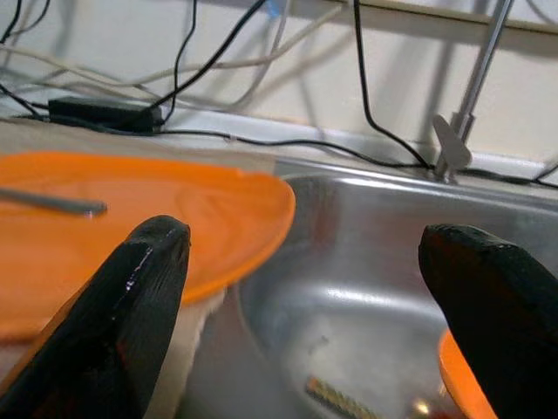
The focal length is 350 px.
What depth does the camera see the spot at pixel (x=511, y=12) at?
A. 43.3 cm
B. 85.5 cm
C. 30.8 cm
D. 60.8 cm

A

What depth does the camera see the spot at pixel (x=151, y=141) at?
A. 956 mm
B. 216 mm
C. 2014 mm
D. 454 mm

D

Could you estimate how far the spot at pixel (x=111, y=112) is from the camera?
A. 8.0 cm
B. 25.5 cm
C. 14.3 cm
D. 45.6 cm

D

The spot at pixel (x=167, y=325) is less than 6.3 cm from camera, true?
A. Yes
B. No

B

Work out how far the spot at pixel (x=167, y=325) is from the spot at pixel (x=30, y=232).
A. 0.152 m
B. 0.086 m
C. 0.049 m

A

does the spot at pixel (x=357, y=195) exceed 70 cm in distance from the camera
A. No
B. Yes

A

